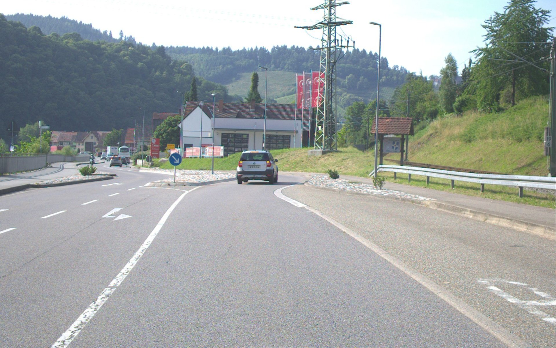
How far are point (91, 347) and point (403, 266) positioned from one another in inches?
243

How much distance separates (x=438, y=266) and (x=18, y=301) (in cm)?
542

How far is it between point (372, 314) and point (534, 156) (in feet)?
218

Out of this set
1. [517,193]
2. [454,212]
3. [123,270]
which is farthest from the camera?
[517,193]

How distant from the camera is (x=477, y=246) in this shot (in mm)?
15441

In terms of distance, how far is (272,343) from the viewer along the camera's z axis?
7955 millimetres

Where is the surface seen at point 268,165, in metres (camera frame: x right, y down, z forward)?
(-0.35, -0.22, 47.13)

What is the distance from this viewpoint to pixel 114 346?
7.78 metres

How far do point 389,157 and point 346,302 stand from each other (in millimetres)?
48036

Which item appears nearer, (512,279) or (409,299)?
(409,299)

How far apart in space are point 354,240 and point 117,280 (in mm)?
6067

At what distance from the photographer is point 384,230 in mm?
18216

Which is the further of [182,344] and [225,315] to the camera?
[225,315]

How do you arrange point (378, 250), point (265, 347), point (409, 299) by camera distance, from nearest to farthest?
point (265, 347) < point (409, 299) < point (378, 250)

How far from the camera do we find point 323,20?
78450mm

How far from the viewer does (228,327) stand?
27.8 feet

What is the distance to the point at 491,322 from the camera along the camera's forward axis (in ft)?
28.6

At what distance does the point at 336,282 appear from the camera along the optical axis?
11426 mm

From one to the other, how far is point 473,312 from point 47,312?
3.99m

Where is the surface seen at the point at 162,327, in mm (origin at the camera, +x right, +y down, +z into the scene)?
(-977, 1341, 8545)

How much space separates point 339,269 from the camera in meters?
12.7

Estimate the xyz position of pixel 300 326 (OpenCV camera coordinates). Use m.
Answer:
(0.21, 1.36, 8.69)

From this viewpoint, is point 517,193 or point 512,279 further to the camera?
point 517,193
